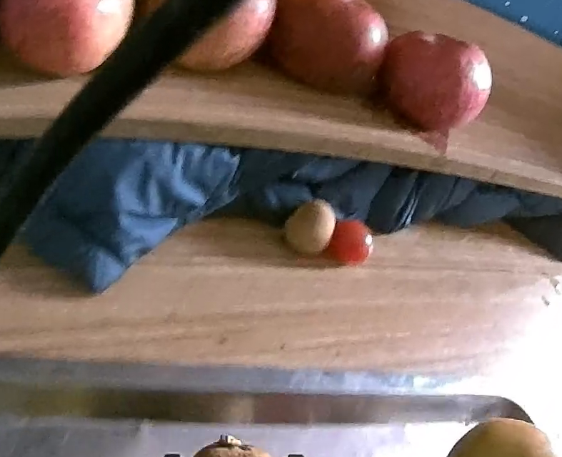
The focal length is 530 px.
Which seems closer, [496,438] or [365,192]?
[496,438]

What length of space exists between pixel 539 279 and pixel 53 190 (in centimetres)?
34.3

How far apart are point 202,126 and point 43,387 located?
0.448ft

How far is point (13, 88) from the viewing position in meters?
0.22

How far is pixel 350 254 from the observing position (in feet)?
0.98

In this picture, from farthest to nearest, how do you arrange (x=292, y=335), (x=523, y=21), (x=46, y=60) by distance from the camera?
1. (x=523, y=21)
2. (x=292, y=335)
3. (x=46, y=60)

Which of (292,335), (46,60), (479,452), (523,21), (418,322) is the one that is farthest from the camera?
(523,21)

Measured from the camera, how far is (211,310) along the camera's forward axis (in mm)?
250

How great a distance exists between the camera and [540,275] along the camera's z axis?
0.38 m

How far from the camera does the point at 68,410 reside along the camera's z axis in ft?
0.60

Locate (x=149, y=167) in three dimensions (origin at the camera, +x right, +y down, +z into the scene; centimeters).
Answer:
(-6.0, -2.9, 24.0)

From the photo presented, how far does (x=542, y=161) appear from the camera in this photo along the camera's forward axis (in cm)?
36.7

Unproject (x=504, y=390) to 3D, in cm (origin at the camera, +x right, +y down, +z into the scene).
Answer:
(12.3, 8.2, 25.8)

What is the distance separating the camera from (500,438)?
0.505ft

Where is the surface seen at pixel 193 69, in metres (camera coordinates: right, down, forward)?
(-0.045, -0.086, 0.272)

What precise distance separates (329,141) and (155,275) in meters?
0.11

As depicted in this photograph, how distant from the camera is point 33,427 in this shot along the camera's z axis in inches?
6.90

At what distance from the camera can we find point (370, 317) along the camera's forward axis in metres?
0.28

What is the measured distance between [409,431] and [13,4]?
26.8cm

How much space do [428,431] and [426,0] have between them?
283mm

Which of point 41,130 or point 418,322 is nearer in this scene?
point 41,130

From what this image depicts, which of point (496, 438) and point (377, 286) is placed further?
point (377, 286)

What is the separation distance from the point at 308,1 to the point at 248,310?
17.0 cm
